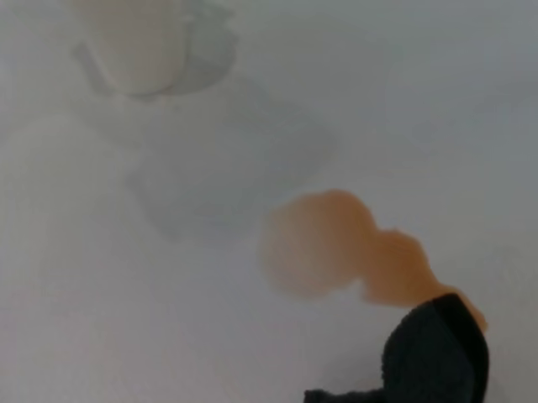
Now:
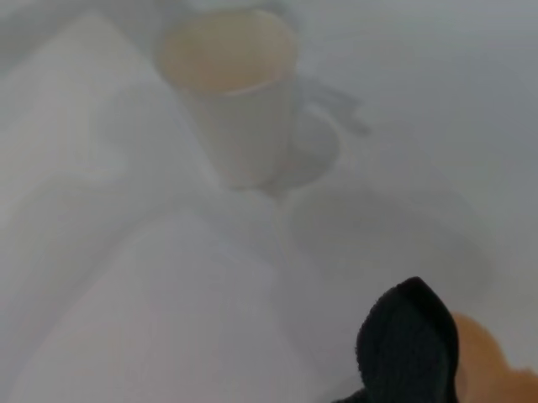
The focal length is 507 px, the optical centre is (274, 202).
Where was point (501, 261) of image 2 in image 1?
[378, 146]
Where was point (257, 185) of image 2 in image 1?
[154, 95]
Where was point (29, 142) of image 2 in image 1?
out of view
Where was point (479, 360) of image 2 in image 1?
[354, 227]
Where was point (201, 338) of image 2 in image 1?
[96, 230]
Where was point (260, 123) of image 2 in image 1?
[142, 21]
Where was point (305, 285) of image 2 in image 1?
[198, 179]
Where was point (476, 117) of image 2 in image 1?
[363, 26]
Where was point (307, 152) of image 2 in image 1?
[203, 63]
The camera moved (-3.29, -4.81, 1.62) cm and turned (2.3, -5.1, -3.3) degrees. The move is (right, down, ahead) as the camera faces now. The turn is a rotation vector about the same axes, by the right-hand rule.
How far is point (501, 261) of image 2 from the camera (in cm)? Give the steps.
In image 1: (378, 146)
Lens distortion: small
With the camera's turn undone = (378, 146) rotated by (-2.3, 5.1, 3.3) degrees = (428, 173)
Shift in y = 173 - 261 = -88 px
Pixels from centre = 173 - 202 = -29 px
Depth = (focal length × move down - pixels from centre × move ahead) / shift = (507 × (-4.81) - (-29) × 1.62) / (-88) = (-2438.67 - (-46.98)) / (-88) = -2391.69 / (-88) = 27.2 cm
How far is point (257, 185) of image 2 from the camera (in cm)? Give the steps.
In image 1: (154, 95)
Lens distortion: small
With the camera's turn undone = (154, 95) rotated by (-2.3, 5.1, 3.3) degrees = (207, 112)
Shift in y = 112 - 185 = -73 px
Pixels from centre = 112 - 202 = -90 px
Depth = (focal length × move down - pixels from centre × move ahead) / shift = (507 × (-4.81) - (-90) × 1.62) / (-73) = (-2438.67 - (-145.8)) / (-73) = -2292.87 / (-73) = 31.4 cm
